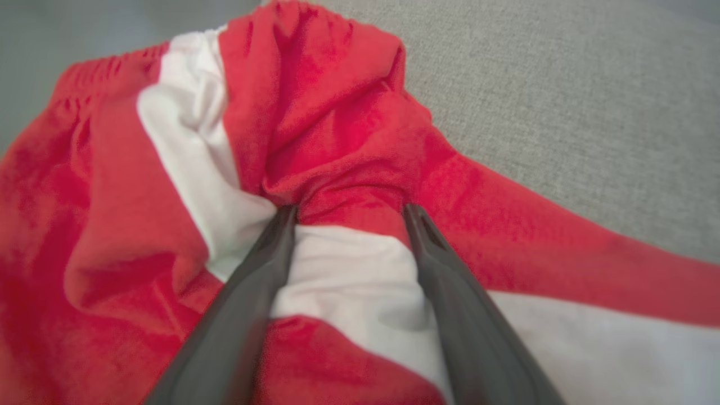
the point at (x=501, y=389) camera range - 5.1cm.
